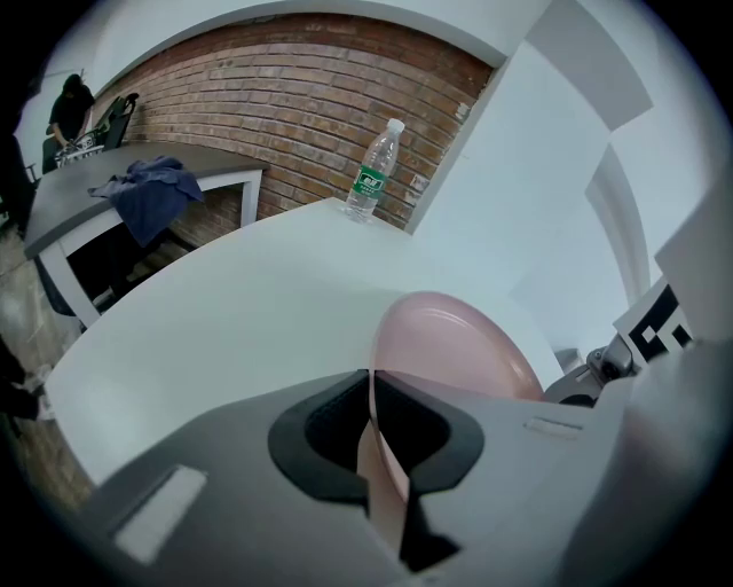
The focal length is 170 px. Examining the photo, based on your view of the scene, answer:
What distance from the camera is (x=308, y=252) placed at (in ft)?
0.71

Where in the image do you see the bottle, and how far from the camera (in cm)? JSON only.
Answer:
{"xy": [376, 171], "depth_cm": 30.6}

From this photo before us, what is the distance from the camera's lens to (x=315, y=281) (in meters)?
0.18

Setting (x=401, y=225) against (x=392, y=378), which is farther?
(x=401, y=225)

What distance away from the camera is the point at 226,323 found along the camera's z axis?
4.23 inches

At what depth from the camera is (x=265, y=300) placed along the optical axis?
5.45 inches

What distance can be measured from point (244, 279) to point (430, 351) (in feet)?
0.64

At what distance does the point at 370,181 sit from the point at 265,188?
616 millimetres

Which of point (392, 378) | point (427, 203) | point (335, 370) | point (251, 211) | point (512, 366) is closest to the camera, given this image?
point (392, 378)

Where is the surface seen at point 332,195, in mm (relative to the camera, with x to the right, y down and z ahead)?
(-150, -375, 636)

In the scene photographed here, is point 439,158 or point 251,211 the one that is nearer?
point 439,158

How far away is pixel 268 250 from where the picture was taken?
18.6 cm

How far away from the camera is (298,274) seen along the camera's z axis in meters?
0.18

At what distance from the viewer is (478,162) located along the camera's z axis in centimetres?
34.6

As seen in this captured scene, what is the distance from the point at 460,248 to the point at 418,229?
14.2 cm

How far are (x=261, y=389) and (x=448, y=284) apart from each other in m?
0.35

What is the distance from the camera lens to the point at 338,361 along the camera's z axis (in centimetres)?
13.0

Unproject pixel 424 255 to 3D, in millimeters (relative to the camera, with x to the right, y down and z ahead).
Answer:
(134, -83, 412)
